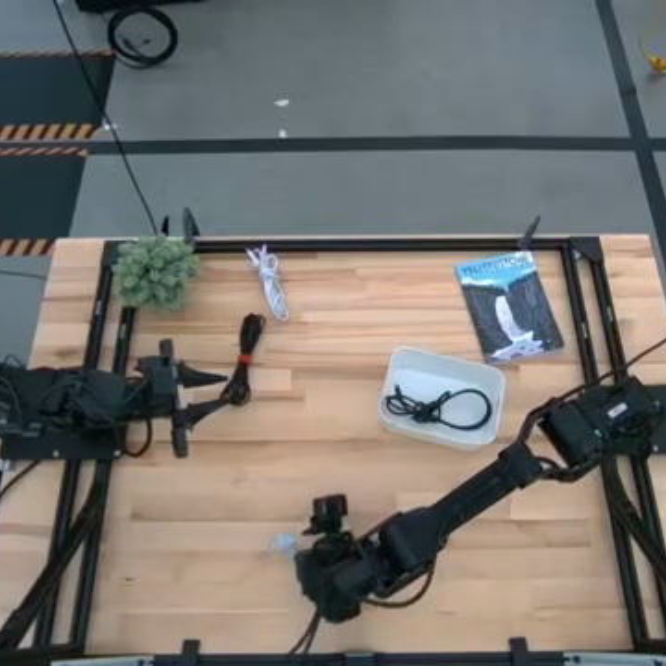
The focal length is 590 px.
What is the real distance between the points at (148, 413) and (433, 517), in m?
0.442
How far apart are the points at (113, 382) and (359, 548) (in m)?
0.397
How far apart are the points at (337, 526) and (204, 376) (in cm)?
30.7
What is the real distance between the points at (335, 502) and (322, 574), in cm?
15.0
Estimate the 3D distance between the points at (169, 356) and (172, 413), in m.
0.088
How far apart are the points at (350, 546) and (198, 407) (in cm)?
30.4
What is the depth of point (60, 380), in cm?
85.4
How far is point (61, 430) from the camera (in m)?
0.899
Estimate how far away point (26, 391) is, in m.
0.839
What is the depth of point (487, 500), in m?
0.698
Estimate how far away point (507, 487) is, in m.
0.688
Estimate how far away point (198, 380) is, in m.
0.930
